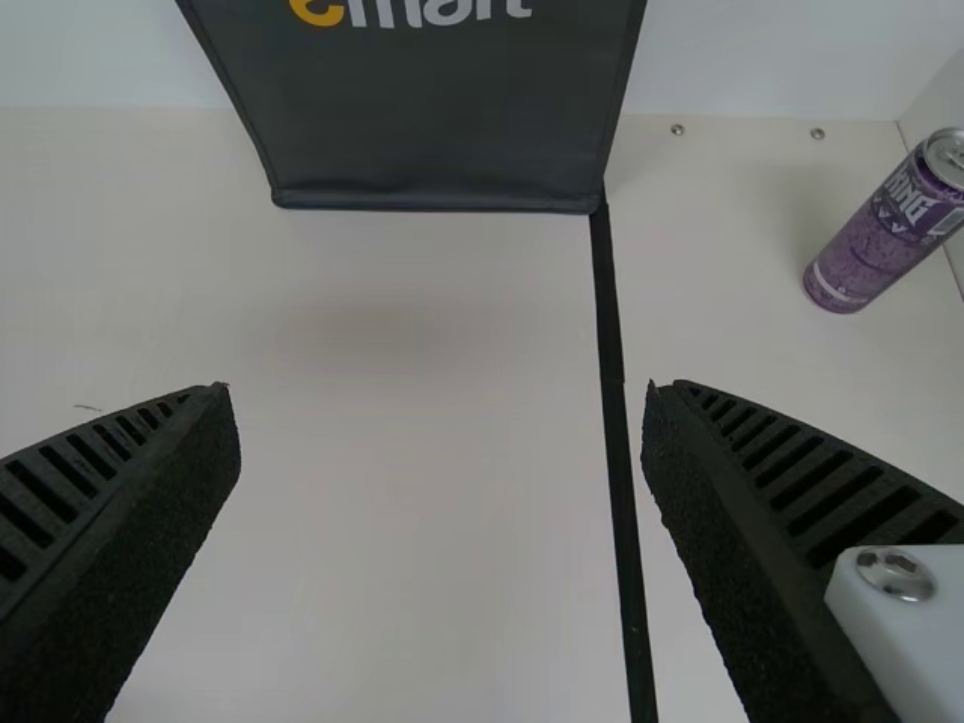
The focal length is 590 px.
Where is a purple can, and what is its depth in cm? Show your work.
Position in the image: (915, 211)
Edge pixels: (870, 199), (928, 252)
Span in pixels = √((928 - 870)² + (252 - 199)²) = 79 px
Physical span ≈ 5.3 cm
Distance = focal length · physical span / span in pixels = 590 · 5.3 / 79 = 39.6 cm
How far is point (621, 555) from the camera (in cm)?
41.6
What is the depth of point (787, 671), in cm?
6.3
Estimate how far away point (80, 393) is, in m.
0.461
